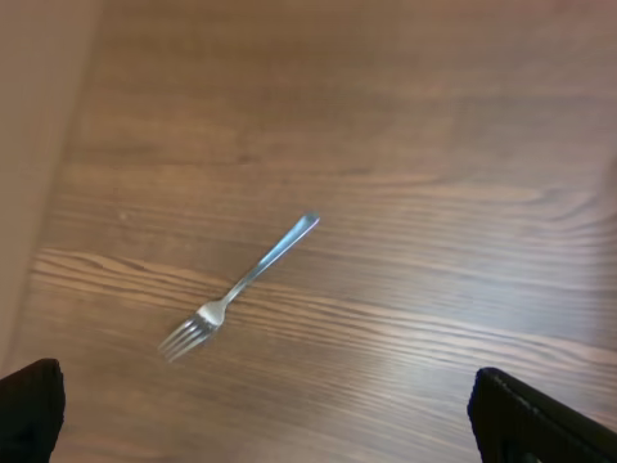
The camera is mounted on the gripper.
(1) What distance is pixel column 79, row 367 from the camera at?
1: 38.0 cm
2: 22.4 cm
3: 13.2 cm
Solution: 1
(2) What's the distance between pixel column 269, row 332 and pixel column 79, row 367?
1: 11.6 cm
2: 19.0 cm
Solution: 2
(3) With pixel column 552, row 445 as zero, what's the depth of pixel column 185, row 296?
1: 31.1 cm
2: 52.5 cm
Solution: 1
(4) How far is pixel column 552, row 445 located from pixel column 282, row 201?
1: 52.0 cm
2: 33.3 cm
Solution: 2
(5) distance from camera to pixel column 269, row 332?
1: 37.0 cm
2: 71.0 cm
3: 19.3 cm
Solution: 1
